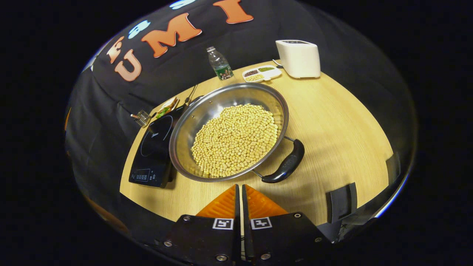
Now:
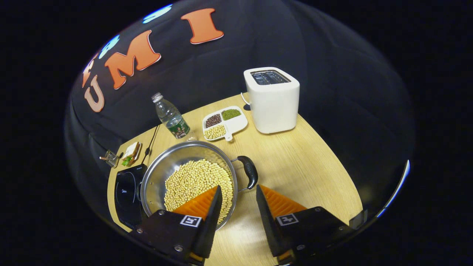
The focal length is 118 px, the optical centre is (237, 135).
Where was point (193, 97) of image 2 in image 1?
[230, 63]
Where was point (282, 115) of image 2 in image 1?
[308, 64]
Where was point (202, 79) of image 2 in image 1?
[238, 48]
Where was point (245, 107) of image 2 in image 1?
[278, 66]
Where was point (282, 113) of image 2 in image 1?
[309, 62]
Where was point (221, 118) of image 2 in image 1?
[258, 71]
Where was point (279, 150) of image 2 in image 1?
[309, 88]
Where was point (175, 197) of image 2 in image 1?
[216, 122]
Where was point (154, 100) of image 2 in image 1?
[208, 50]
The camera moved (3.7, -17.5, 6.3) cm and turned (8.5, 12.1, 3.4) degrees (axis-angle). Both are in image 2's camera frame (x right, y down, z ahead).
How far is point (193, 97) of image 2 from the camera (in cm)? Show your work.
Match in image 1: (230, 63)
Lens distortion: too large to triangulate
Estimated depth ≈ 58.4 cm
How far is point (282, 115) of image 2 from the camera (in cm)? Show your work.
Match in image 1: (308, 64)
Lens distortion: too large to triangulate
Estimated depth ≈ 27.8 cm
